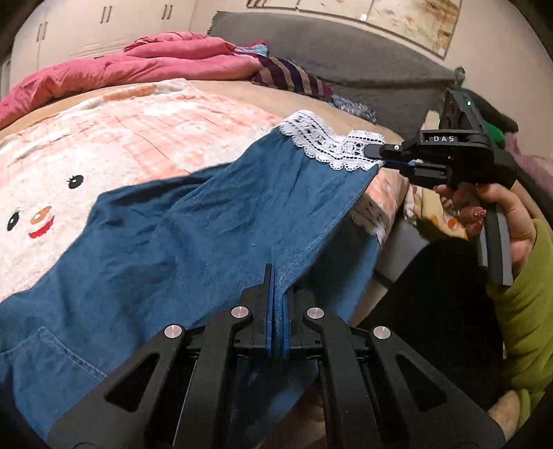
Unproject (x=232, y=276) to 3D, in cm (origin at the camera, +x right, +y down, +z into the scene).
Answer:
(-3.0, 3.8, 14.0)

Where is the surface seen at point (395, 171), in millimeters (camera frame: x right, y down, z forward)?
(288, -120, 450)

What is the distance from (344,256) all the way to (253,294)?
119mm

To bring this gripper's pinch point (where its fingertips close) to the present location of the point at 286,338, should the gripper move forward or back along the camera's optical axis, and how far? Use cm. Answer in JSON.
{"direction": "back", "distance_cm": 6.2}

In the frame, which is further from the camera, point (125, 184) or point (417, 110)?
point (417, 110)

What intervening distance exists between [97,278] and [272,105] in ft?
2.079

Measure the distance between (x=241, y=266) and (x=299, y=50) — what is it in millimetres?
1556

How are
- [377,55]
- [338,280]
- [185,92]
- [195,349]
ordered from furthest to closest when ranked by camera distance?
[377,55] → [185,92] → [338,280] → [195,349]

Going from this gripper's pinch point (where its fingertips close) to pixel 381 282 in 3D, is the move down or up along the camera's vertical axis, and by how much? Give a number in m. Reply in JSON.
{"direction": "down", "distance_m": 0.197}

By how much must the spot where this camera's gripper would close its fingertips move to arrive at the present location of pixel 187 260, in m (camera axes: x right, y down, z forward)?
(-0.066, -0.006, 0.016)

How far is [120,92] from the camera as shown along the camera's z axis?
38.4 centimetres

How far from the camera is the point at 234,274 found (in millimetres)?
141

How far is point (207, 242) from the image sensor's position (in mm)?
159

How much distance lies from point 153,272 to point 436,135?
0.853 feet

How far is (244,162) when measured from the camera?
214 mm

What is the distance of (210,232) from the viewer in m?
0.167

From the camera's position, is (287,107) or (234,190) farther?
(287,107)

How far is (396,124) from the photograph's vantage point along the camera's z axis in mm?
993

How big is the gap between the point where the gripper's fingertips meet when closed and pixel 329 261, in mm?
67

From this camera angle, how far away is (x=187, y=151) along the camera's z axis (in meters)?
0.271

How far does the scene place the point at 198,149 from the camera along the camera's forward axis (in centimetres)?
28.0

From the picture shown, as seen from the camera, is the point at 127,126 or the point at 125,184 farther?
the point at 127,126

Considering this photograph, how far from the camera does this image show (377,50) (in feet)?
2.823

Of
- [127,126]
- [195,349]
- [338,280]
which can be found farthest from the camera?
[127,126]

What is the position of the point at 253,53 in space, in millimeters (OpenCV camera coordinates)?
(-170, -1226, 1193)

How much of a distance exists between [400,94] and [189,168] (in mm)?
1239

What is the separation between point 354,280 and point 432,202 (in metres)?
0.616
